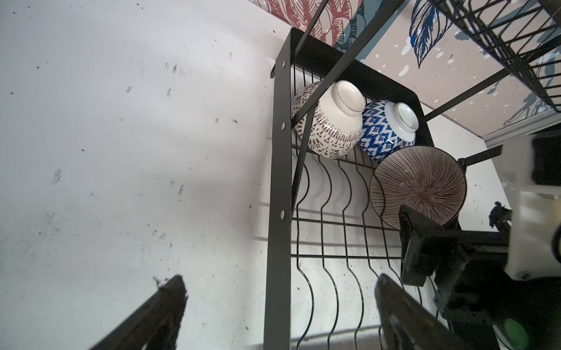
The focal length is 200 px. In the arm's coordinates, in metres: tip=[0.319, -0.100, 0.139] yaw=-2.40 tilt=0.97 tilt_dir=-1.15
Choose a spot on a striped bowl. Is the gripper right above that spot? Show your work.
Striped bowl: at (418, 184)
Where the gripper would land: (223, 276)
Error right in the picture ≈ 0.271 m
Error up in the picture ≈ 0.115 m
Picture right, in the arm's axes = (cos(yaw), sin(yaw)) = (cos(-2.40), sin(-2.40)) = (-0.737, -0.675)
Picture up, in the arm's axes = (-sin(yaw), cos(yaw)) = (0.675, -0.737)
Move = error right × picture right + error up × picture up = 0.271 × (-0.737, -0.675) + 0.115 × (0.675, -0.737) = (-0.122, -0.268) m
New position = tip + move = (0.319, -0.100) + (-0.122, -0.268) = (0.197, -0.368) m
Length of the move = √((-0.122)² + (-0.268)²) = 0.294 m
Lined up (within 0.02 m)? 0.294 ≥ 0.02, so no
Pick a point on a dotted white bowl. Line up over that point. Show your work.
Dotted white bowl: at (329, 127)
Where the gripper would land: (223, 276)
Error right in the picture ≈ 0.101 m
Error up in the picture ≈ 0.158 m
Picture right, in the arm's axes = (cos(yaw), sin(yaw)) = (cos(-2.40), sin(-2.40)) = (-0.737, -0.675)
Picture up, in the arm's axes = (-sin(yaw), cos(yaw)) = (0.675, -0.737)
Move = error right × picture right + error up × picture up = 0.101 × (-0.737, -0.675) + 0.158 × (0.675, -0.737) = (0.032, -0.185) m
New position = tip + move = (0.319, -0.100) + (0.032, -0.185) = (0.351, -0.285) m
Length of the move = √(0.032² + (-0.185)²) = 0.188 m
Lined up to begin with (within 0.02 m)? 0.188 ≥ 0.02, so no
